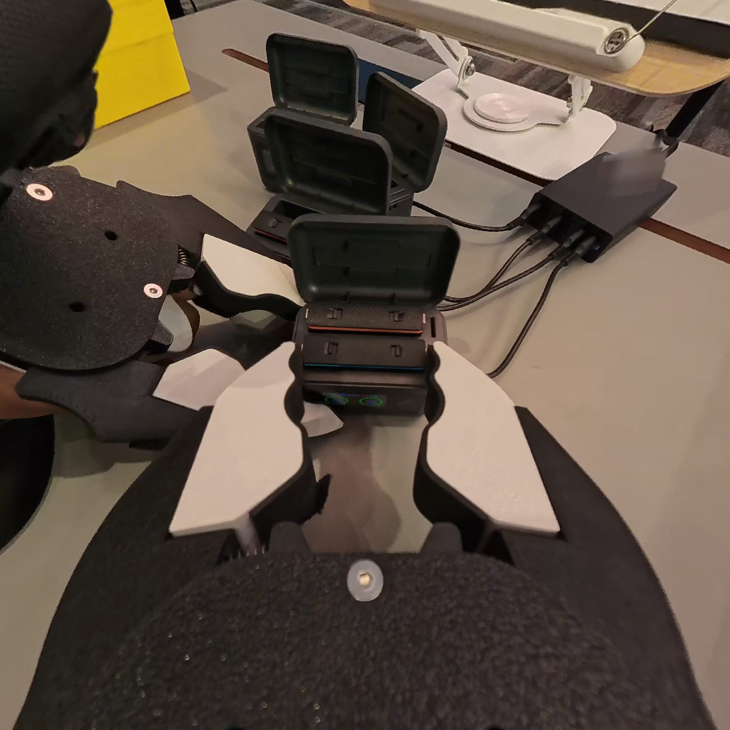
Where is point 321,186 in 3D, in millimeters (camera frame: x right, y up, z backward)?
(-28, 114, -196)

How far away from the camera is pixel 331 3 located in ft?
8.52

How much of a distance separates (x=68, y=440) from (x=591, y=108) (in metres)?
2.68

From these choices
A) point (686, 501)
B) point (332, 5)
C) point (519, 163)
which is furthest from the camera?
point (332, 5)

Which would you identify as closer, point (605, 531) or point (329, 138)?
point (605, 531)

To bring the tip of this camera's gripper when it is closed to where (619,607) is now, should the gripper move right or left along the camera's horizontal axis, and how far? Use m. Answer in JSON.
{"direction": "right", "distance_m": 0.041}

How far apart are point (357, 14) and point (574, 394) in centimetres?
366.6

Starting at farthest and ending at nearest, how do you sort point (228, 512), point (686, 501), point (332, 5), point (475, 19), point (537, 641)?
1. point (332, 5)
2. point (475, 19)
3. point (686, 501)
4. point (228, 512)
5. point (537, 641)

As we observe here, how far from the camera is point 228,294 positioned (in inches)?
5.44

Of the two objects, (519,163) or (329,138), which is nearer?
(329,138)

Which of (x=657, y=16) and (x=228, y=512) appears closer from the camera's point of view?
(x=228, y=512)

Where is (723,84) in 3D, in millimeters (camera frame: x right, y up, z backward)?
(2315, 1812, -1977)

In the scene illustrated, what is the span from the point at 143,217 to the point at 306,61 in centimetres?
21.9

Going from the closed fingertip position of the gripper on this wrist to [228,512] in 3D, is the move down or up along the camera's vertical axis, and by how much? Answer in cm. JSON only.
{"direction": "down", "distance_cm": 3.9}

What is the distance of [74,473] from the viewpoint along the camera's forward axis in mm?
166

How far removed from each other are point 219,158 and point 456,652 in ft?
1.30

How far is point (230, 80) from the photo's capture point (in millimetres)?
391

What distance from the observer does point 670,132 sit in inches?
39.69

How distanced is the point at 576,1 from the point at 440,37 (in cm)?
18.9

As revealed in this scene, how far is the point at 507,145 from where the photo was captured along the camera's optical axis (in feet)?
1.05

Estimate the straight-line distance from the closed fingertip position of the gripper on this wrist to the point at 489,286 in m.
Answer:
0.14

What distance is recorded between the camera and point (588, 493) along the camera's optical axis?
0.219 feet

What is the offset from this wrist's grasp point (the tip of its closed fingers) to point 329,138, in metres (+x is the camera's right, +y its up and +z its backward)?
(-0.020, 0.114, -0.021)

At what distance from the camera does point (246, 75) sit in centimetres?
39.7

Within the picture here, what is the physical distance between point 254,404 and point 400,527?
0.11m

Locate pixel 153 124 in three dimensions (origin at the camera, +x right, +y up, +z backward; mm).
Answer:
(-233, 265, -337)

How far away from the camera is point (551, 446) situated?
0.255ft
